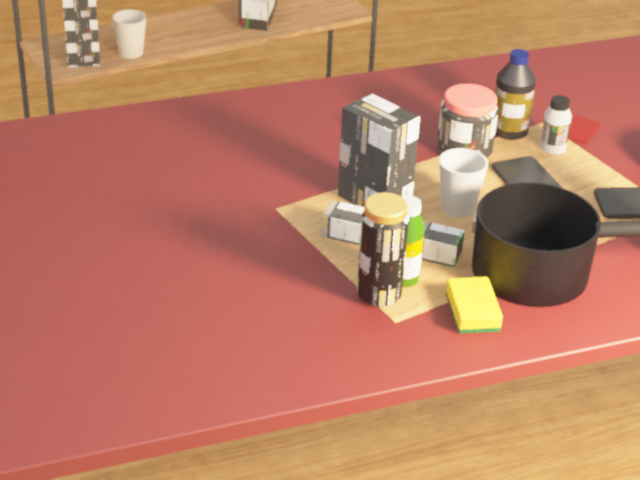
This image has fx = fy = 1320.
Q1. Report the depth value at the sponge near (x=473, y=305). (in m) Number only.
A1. 1.76

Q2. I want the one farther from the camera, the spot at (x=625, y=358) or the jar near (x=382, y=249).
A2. spot at (x=625, y=358)

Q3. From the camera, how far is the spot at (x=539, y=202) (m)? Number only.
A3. 1.90

